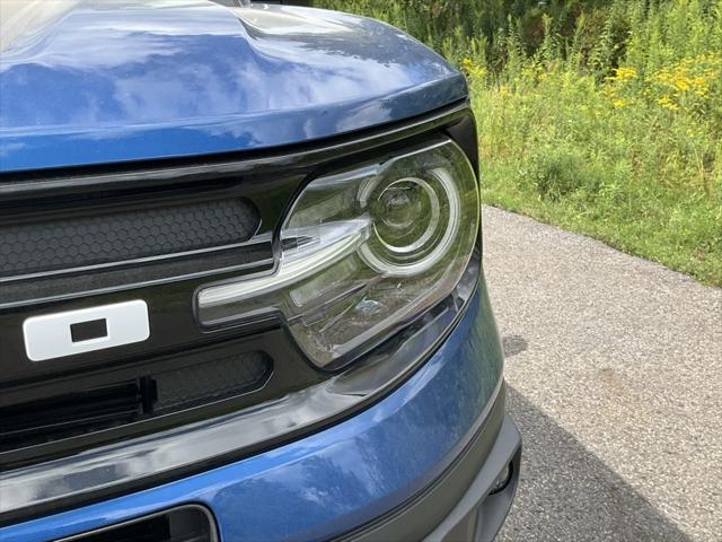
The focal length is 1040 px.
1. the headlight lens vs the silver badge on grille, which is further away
headlight lens
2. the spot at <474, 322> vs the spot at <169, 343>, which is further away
spot at <474, 322>
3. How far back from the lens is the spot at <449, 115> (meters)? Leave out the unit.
1.28
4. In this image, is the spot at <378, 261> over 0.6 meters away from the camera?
Yes.
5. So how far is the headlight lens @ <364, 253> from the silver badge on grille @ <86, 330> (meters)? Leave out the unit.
0.35
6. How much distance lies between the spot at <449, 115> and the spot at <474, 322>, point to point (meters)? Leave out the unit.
0.27
